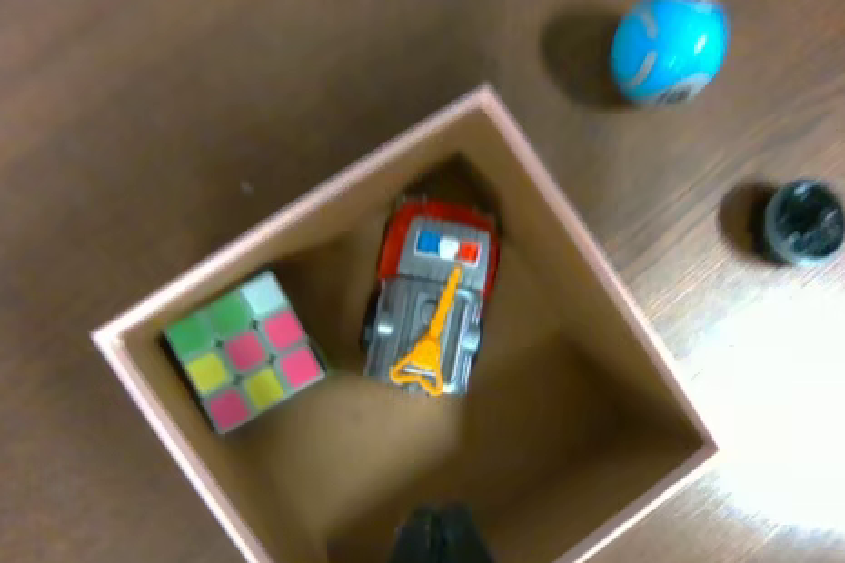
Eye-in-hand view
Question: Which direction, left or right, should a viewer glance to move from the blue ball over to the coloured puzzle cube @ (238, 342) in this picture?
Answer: left

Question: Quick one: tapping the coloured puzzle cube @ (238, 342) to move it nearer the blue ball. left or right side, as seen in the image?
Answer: left

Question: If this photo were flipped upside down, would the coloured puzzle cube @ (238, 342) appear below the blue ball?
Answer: no

